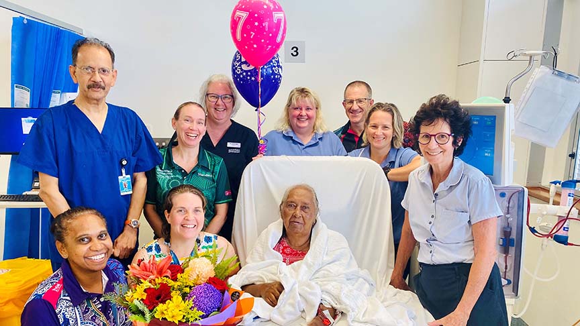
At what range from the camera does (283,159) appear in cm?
200

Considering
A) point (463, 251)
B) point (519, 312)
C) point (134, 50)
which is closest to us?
point (463, 251)

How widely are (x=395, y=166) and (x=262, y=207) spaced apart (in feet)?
2.53

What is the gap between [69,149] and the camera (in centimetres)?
167

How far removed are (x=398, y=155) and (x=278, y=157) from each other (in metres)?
0.67

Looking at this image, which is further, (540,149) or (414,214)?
(540,149)

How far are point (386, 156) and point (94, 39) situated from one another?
1.57 meters

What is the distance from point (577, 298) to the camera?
2090 millimetres

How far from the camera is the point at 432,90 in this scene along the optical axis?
135 inches

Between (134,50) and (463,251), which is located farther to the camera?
(134,50)

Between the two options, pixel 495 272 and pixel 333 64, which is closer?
pixel 495 272

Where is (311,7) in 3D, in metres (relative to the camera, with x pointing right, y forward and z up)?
(0.19, 3.30, 1.37)

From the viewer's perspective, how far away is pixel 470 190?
58.6 inches

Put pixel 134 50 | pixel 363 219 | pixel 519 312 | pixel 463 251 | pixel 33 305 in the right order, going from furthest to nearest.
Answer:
pixel 134 50 → pixel 519 312 → pixel 363 219 → pixel 463 251 → pixel 33 305

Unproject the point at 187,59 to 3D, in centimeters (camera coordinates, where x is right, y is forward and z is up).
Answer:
(-91, 335, 92)

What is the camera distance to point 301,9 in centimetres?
331

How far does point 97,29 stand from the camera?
328 cm

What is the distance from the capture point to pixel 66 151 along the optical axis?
5.46 feet

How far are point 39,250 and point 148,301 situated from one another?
2.12 m

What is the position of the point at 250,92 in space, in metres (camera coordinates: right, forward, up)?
(-0.25, 2.35, 0.44)

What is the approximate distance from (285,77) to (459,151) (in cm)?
208

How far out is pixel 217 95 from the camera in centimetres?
223

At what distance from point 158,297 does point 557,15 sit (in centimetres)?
332
